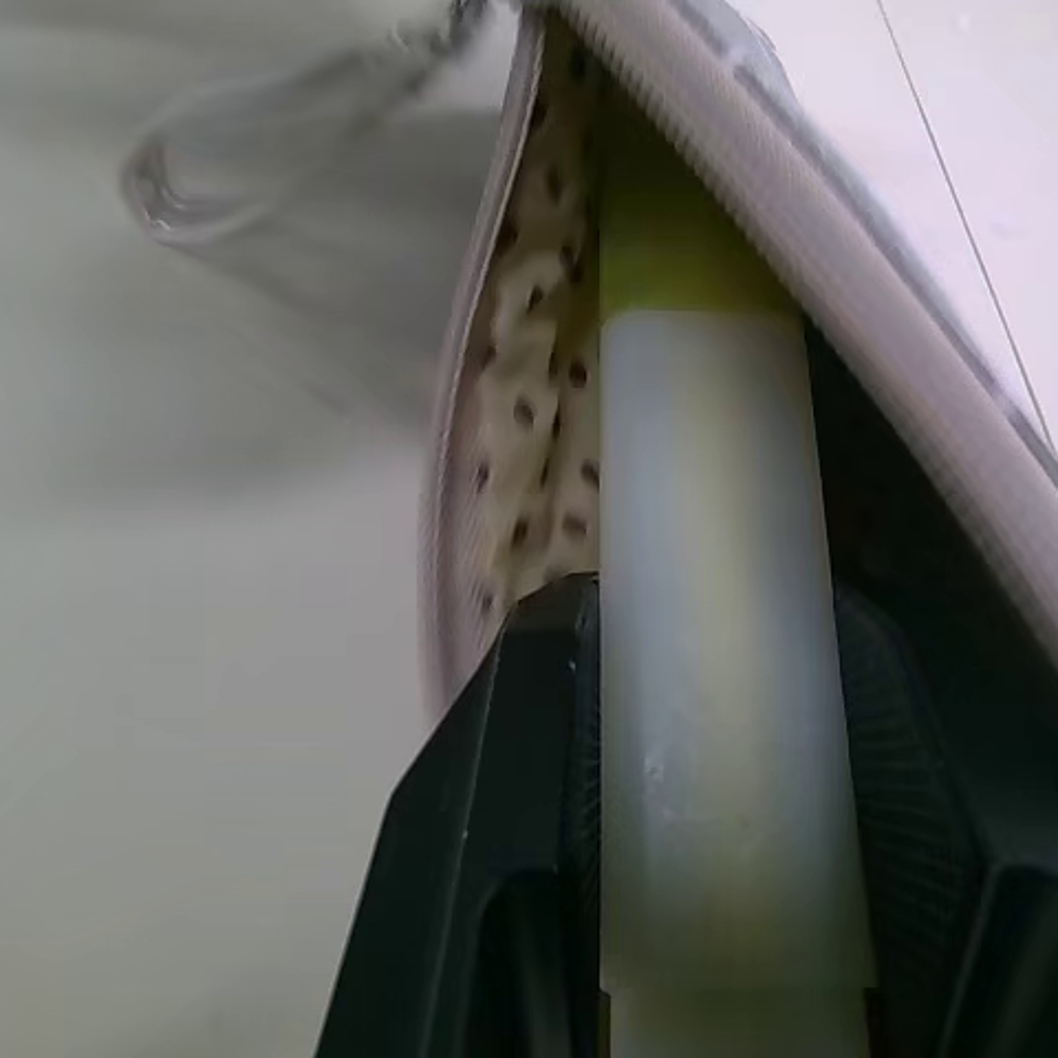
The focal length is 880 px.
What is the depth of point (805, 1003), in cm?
6.8
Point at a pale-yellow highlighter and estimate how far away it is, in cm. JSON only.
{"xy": [713, 748], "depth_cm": 7.0}
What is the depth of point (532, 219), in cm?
9.9
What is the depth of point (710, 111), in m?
0.063
